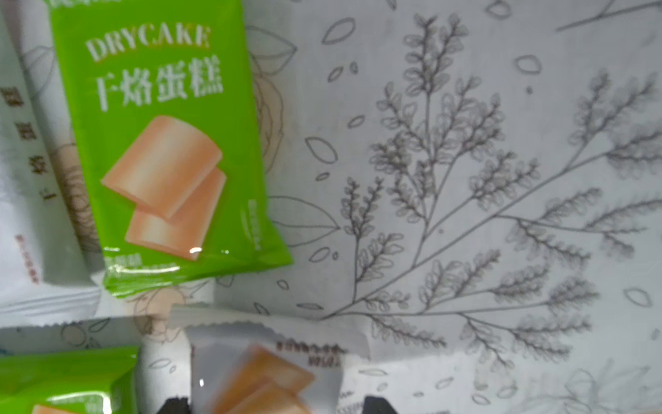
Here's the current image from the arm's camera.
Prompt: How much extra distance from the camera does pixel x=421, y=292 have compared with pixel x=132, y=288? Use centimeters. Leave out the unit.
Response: 2.6

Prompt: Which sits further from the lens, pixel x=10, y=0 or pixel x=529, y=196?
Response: pixel x=529, y=196

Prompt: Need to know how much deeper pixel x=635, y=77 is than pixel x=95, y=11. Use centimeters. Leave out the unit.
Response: 3.9

